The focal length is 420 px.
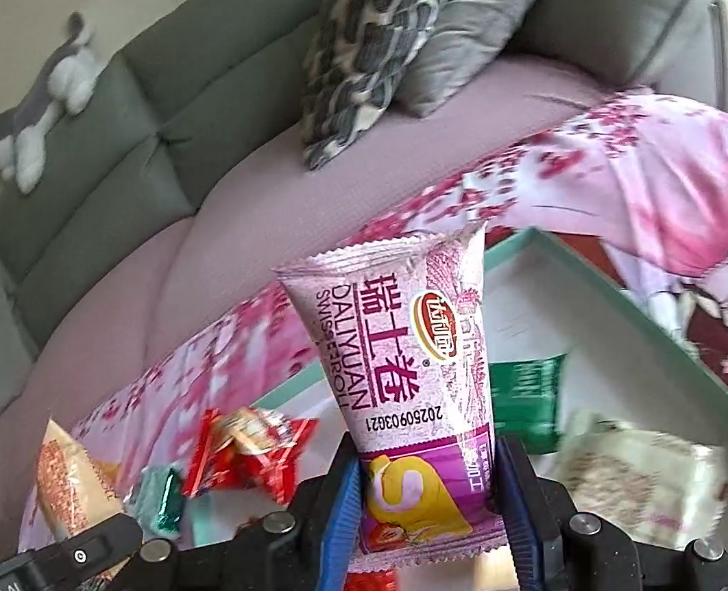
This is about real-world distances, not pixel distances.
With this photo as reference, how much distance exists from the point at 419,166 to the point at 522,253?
0.704 feet

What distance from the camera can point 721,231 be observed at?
0.658 ft

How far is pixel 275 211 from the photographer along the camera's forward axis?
536 mm

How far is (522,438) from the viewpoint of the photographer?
17.4cm

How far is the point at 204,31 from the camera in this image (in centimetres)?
85.5

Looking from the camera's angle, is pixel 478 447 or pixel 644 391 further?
pixel 644 391

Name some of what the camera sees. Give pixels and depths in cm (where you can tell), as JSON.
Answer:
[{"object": "green sweet", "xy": [162, 501], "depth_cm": 27.7}, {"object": "plush toy", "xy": [42, 104]}, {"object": "red sweet", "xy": [248, 453], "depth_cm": 22.5}, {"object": "pale packet", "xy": [639, 477], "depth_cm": 13.3}, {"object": "pink Swiss roll packet", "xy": [413, 378], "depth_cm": 10.3}]

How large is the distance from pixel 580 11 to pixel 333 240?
0.433 m

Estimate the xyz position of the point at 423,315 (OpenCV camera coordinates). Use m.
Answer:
(0.015, 0.005, 0.106)

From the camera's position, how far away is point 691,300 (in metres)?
0.188

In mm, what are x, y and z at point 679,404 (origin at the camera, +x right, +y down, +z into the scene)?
(150, 50, 155)

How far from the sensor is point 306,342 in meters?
0.341

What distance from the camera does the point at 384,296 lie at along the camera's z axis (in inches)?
4.23

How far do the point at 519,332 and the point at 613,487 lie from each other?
117 millimetres

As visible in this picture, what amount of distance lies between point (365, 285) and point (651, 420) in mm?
157

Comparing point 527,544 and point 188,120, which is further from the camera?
point 188,120

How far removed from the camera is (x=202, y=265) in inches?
22.52

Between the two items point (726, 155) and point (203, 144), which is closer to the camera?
point (726, 155)
